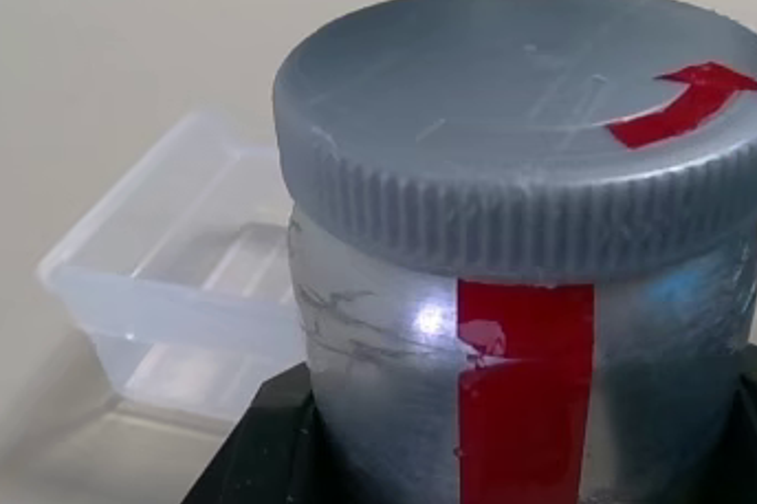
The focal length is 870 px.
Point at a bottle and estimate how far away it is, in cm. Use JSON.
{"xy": [529, 401], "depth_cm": 7.9}
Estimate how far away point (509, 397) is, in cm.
7.9
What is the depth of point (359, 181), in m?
0.071
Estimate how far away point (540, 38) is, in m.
0.089
